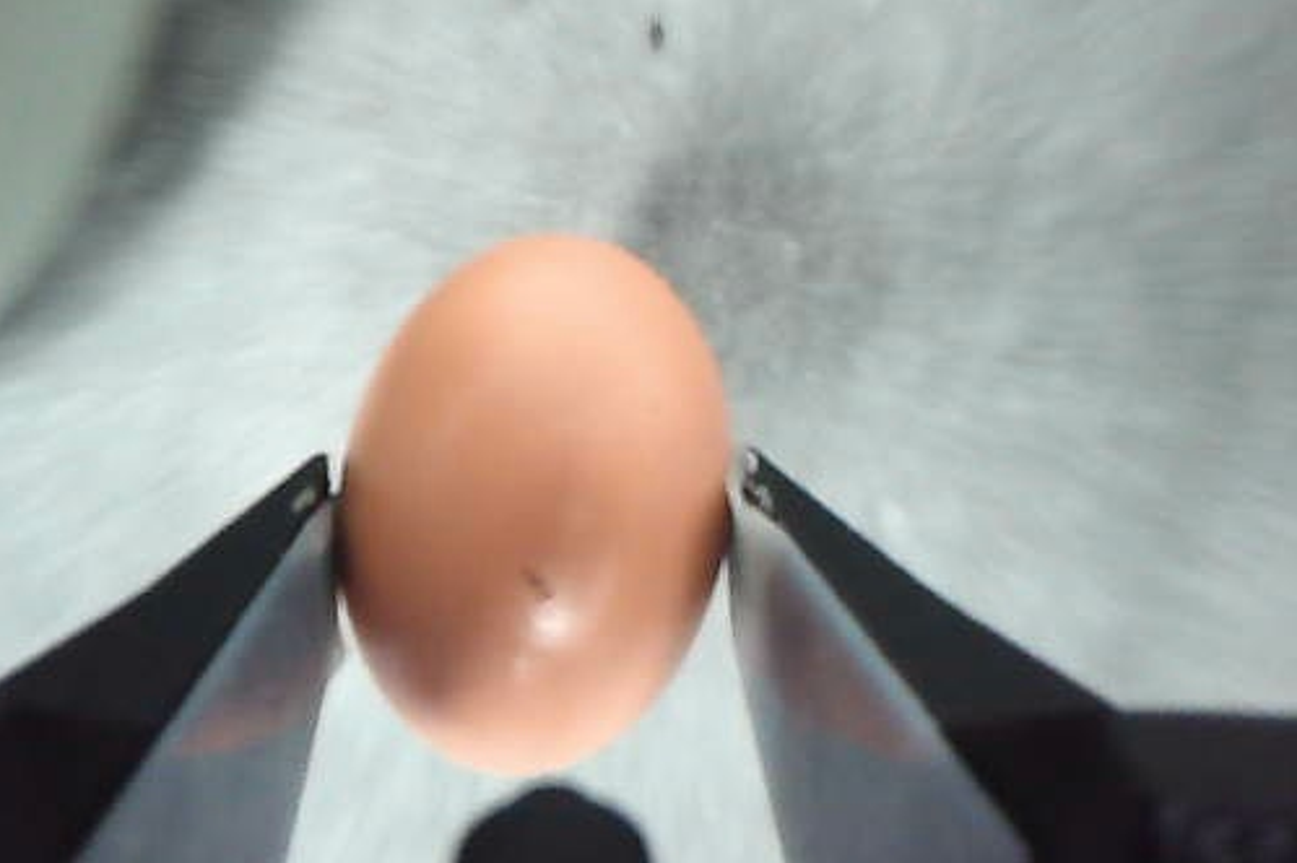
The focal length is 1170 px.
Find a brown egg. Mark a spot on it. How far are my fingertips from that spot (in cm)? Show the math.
Where the fingertips would meet: pixel (534, 484), depth ≈ 13.4 cm
Brown egg: pixel (534, 508), depth ≈ 10.7 cm
Ahead = object depth - fingertip depth = 10.7 - 13.4 = -2.7 cm
Right of the fingertips ≈ 0.0 cm
Down from the fingertips ≈ -0.3 cm
Distance = √(ahead² + right² + down²) = √((-2.7)² + 0.0² + (-0.3)²) = 2.7 cm
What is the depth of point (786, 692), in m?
0.108
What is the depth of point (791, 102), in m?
0.188
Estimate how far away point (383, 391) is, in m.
0.120
